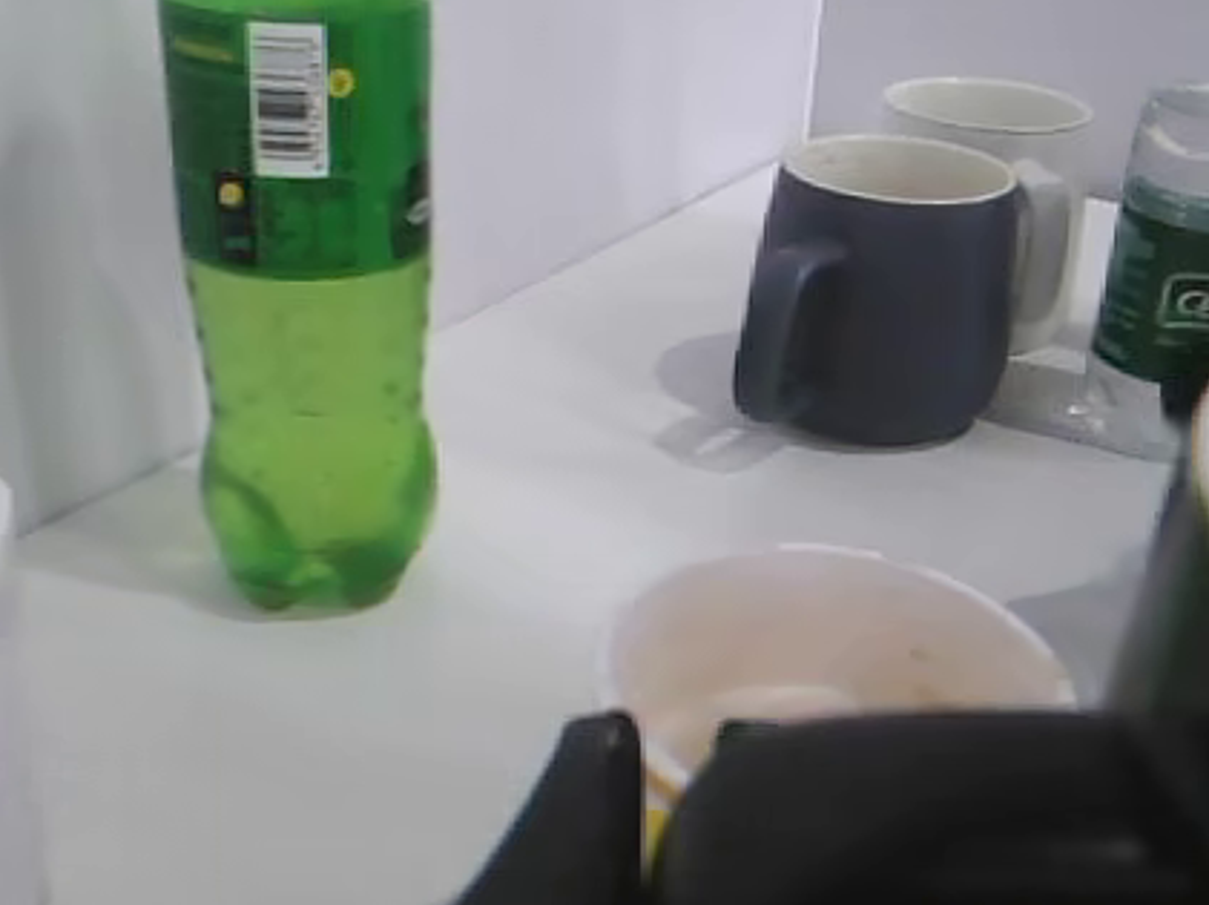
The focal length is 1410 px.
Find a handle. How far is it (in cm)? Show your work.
Position in the image: (771, 389)
Edge pixels: (761, 421), (805, 242)
Apparent span = sqrt((805 - 761)^2 + (421 - 242)^2) = 184 px
Physical span: about 5.7 cm
Distance from the camera = focal length * physical span / apparent span = 1410 * 5.7 / 184 = 43.7 cm
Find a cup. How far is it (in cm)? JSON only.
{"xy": [1020, 122], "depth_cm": 56.7}
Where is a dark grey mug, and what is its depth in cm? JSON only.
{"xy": [900, 242], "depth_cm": 43.7}
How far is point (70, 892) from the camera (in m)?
0.28
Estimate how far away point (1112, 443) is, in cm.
48.1
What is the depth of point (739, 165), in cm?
75.6
